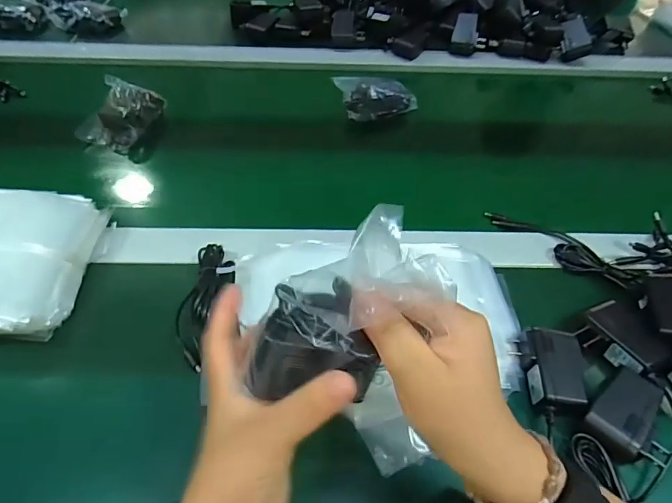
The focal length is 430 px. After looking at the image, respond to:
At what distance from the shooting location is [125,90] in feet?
2.09

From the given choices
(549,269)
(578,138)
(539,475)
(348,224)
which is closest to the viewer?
(539,475)

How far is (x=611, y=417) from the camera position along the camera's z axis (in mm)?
339

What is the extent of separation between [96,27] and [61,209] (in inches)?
21.17

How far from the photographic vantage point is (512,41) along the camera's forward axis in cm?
79.5

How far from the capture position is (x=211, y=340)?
270 millimetres

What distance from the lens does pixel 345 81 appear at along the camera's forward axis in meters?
0.66

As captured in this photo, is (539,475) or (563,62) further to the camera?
(563,62)

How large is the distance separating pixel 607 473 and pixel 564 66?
73.0cm

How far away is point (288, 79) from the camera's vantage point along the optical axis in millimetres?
826

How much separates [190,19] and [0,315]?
3.325ft

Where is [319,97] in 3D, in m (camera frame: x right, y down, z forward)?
(-0.031, -0.299, 0.843)

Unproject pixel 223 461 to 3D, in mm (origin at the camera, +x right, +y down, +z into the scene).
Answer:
(-58, 108, 223)

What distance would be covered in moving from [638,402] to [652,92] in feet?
2.20

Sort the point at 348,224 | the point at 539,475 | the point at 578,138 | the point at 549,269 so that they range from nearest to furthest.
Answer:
the point at 539,475 < the point at 549,269 < the point at 348,224 < the point at 578,138

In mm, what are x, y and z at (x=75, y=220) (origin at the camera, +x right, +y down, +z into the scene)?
(-274, -33, 457)

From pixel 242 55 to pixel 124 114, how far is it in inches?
11.64

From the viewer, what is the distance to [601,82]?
2.779 ft

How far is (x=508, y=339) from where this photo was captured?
0.40 m

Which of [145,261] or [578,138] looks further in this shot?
[578,138]

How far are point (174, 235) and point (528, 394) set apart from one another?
40.6 centimetres

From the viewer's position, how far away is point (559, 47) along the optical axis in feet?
2.59

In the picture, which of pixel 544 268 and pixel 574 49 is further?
pixel 574 49
